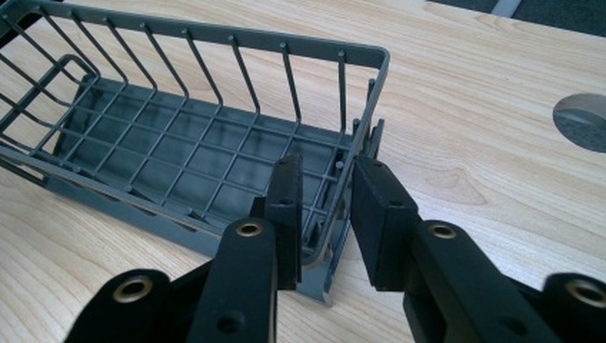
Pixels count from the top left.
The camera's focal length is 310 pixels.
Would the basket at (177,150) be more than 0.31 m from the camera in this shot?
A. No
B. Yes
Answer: A.
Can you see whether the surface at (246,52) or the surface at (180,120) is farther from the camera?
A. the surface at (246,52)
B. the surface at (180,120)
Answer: A.
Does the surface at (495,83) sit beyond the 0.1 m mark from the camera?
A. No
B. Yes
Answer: B.
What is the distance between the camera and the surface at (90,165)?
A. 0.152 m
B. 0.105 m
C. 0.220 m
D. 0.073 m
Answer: C.
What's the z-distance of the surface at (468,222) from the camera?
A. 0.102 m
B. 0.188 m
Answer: B.
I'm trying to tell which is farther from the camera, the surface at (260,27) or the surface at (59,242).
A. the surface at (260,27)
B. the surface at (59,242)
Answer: A.
